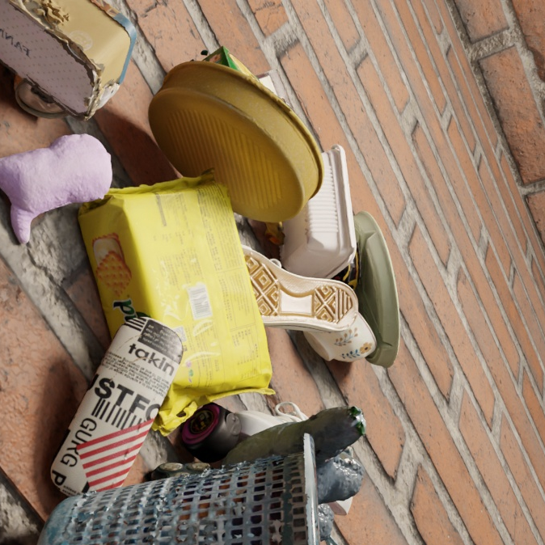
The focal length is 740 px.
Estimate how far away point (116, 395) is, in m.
0.591
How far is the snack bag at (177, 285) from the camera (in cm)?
73.0
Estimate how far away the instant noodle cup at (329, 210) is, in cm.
101.1
